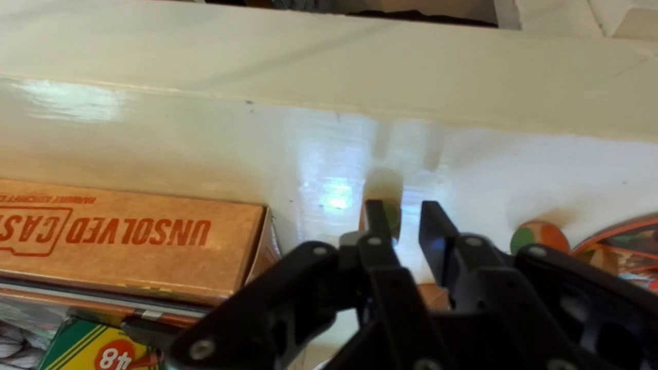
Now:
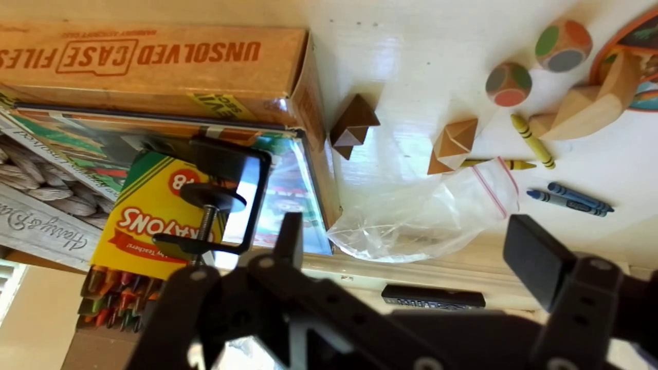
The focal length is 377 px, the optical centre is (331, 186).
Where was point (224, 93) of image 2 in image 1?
[161, 286]
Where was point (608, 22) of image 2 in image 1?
[584, 227]
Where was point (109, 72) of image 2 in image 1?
[30, 251]
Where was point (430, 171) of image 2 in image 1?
hidden
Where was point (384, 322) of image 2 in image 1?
on the gripper
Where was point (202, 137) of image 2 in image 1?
[136, 321]
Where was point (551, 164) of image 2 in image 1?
hidden
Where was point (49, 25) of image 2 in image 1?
out of view
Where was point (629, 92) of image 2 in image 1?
hidden
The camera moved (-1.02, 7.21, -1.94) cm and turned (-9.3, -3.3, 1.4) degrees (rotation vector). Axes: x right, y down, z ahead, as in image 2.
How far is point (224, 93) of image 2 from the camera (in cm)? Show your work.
Same point in image 1: (161, 286)
Lens distortion: small
Corrected for the turn = (161, 286) rotated by (9.3, 3.3, -1.4) degrees = (193, 225)
Disparity in y = 225 − 93 = 132 px
Pixels from centre = 225 − 186 = 39 px
Depth = (focal length × move down − pixels from centre × move ahead) / disparity = (377 × 7.21 − 39 × (-1.94)) / 132 = (2718.17 − (-75.66)) / 132 = 2793.83 / 132 = 21.2 cm
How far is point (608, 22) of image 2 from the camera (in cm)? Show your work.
Same point in image 1: (584, 227)
Lens distortion: small
Corrected for the turn = (584, 227) rotated by (9.3, 3.3, -1.4) degrees = (616, 159)
Disparity in y = 159 − 22 = 137 px
Pixels from centre = 159 − 186 = -27 px
Depth = (focal length × move down − pixels from centre × move ahead) / disparity = (377 × 7.21 − (-27) × (-1.94)) / 137 = (2718.17 − 52.38) / 137 = 2665.79 / 137 = 19.5 cm
